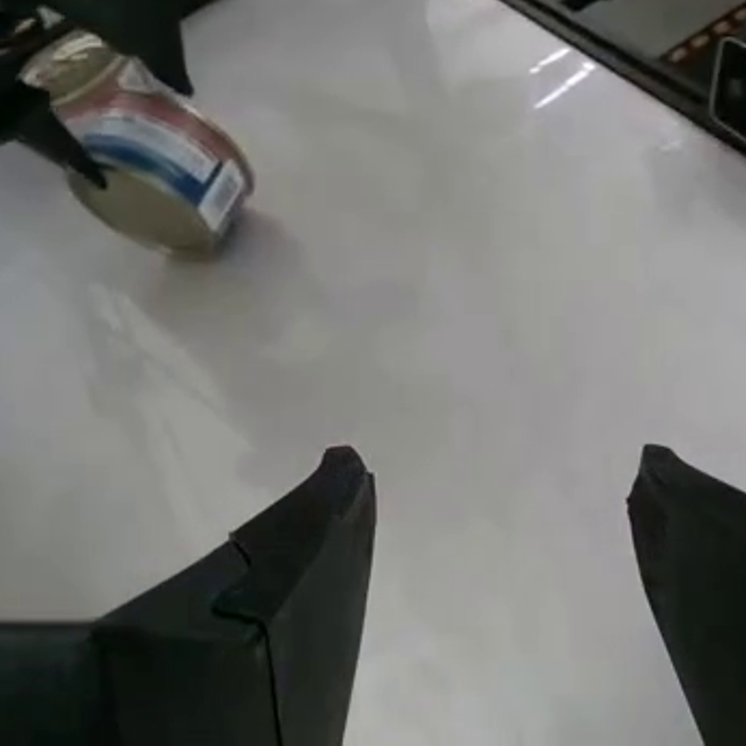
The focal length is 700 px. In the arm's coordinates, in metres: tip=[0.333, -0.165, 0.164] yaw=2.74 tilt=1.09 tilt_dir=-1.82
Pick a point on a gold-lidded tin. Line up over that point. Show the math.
Gold-lidded tin: pixel (177, 171)
Spot straight below the gripper: (604, 722)
Offset right in the image ≈ -0.150 m
Offset up in the image ≈ 0.222 m
Image right, in the arm's axes = (cos(yaw), sin(yaw)) = (cos(2.74), sin(2.74)) = (-0.920, 0.391)
Image up, in the arm's axes = (-sin(yaw), cos(yaw)) = (-0.391, -0.920)
Move = offset right × image right + offset up × image up = -0.150 × (-0.920, 0.391) + 0.222 × (-0.391, -0.920) = (0.051, -0.263) m
New position = tip + move = (0.333, -0.165) + (0.051, -0.263) = (0.384, -0.428) m
Distance to move = √(0.051² + (-0.263)²) = 0.268 m
Lined up before moving (within 0.02 m)? 0.268 ≥ 0.02, so no
